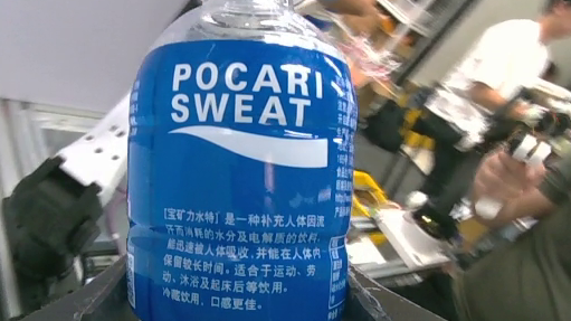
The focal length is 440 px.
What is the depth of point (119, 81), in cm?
73.7
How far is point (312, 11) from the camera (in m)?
1.456
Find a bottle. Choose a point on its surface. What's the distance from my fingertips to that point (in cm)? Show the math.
Where the fingertips would meet: pixel (233, 262), depth ≈ 14.9 cm
Bottle: pixel (240, 162), depth ≈ 9.3 cm
Forward = object depth − fingertip depth = 9.3 − 14.9 = -5.6 cm
Right of the fingertips ≈ 0.2 cm
Down from the fingertips ≈ -2.8 cm
Straight-line distance = √(forward² + right² + down²) = √((-5.6)² + 0.2² + (-2.8)²) = 6.3 cm
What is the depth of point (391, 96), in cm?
348.5
